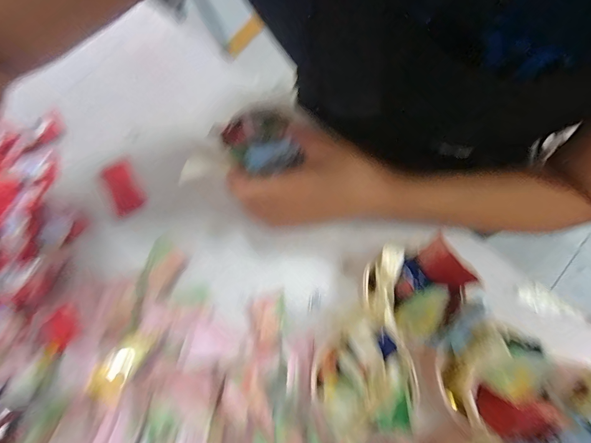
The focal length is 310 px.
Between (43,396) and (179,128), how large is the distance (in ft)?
0.95

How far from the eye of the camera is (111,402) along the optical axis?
260mm

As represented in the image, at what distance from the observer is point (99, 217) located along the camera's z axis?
340mm

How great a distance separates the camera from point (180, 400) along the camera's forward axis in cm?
26.6

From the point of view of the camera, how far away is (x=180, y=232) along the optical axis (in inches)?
12.91

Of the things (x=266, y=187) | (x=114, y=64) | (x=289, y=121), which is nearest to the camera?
(x=266, y=187)

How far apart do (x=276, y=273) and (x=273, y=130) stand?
0.453 feet

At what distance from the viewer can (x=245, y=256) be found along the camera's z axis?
12.57 inches

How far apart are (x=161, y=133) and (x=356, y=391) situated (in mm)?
339

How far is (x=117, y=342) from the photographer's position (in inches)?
11.29

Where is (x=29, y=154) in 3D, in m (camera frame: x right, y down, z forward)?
(-0.306, -0.077, 0.360)

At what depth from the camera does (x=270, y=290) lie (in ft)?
1.01

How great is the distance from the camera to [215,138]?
0.30 m

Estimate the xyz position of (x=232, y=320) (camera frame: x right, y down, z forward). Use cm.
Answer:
(-6.0, 9.5, 29.9)

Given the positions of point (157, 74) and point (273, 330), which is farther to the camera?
point (157, 74)

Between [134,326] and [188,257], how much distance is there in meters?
0.08

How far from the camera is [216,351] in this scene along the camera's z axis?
0.933 ft

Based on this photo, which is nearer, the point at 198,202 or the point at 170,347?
the point at 170,347

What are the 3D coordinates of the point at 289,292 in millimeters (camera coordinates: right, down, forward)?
(-6, 70, 308)

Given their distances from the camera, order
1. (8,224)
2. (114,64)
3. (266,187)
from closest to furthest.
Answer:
(266,187)
(8,224)
(114,64)

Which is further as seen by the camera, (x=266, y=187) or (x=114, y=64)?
(x=114, y=64)

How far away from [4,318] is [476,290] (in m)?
0.41

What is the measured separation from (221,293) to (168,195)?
12.5 centimetres
